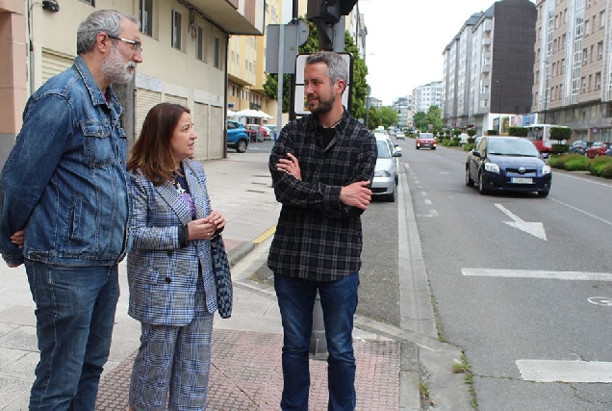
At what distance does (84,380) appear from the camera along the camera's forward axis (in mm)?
2797

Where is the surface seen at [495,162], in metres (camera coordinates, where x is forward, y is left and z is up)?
(16.42, -5.00, 1.14)

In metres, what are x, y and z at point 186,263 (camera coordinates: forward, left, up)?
(2.87, 0.55, -0.27)

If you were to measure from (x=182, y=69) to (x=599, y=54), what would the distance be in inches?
2180

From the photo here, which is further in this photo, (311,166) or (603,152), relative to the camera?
(603,152)

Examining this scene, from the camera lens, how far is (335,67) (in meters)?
3.05

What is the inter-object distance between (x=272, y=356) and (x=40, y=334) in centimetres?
216

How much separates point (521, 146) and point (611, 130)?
5194 centimetres

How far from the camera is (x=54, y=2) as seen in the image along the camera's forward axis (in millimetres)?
12578

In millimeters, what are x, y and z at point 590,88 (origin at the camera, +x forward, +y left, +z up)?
(66250, -30310, 12514)

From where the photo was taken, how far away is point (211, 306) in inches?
117

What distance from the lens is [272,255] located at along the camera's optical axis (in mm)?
3170

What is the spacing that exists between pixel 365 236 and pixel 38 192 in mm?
8220

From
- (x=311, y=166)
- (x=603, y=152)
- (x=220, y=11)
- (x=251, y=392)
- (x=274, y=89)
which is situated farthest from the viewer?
(x=274, y=89)

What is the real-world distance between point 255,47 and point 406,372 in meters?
58.1

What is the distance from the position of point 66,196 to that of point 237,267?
17.5ft

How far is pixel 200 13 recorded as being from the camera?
2366 cm

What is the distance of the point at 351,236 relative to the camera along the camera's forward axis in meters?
3.09

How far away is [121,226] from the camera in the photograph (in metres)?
2.54

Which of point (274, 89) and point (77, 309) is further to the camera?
point (274, 89)

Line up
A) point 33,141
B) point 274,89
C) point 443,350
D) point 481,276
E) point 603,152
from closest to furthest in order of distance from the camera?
1. point 33,141
2. point 443,350
3. point 481,276
4. point 603,152
5. point 274,89

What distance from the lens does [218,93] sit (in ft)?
90.4

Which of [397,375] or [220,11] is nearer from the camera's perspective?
[397,375]
